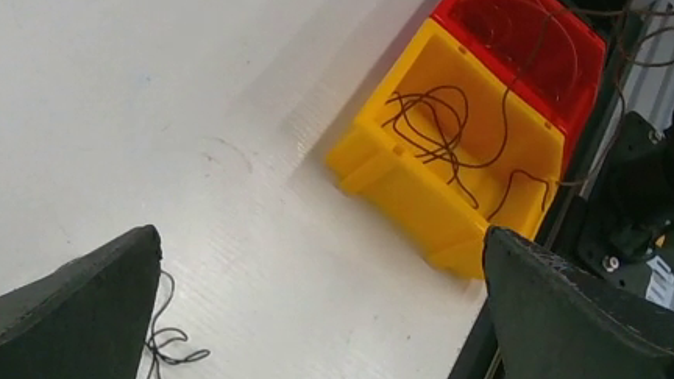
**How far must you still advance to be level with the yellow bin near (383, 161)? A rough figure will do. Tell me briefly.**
The axial distance from the jaws to the yellow bin near (383, 161) is 7 inches.

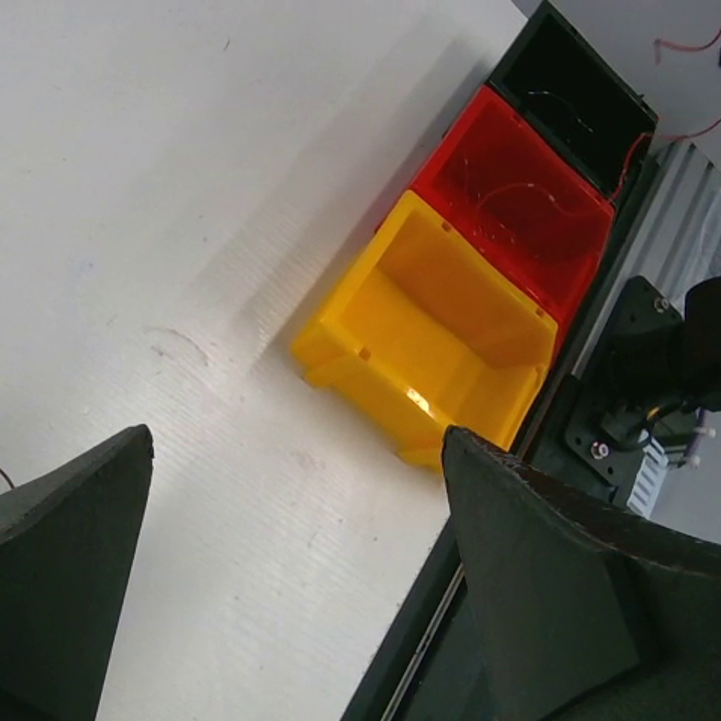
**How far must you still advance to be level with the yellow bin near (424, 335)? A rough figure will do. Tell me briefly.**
The axial distance from the jaws to the yellow bin near (424, 335) is 9 inches.

